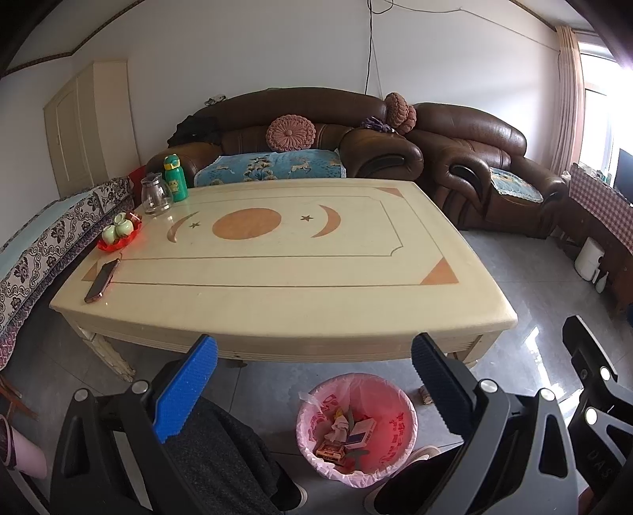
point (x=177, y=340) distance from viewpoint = 40.6cm
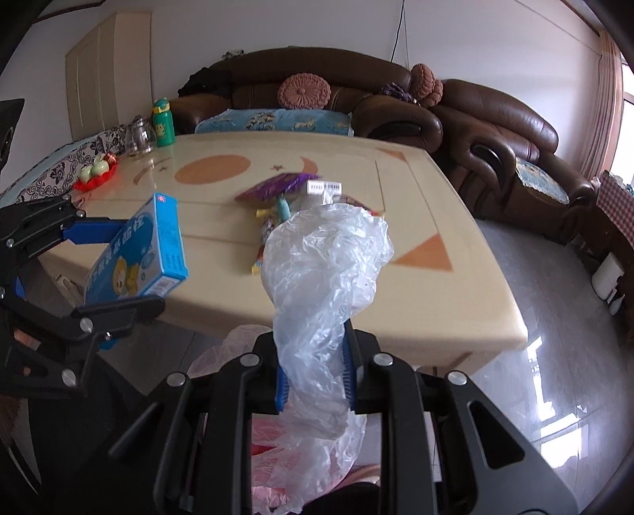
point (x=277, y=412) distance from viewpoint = 6.5cm
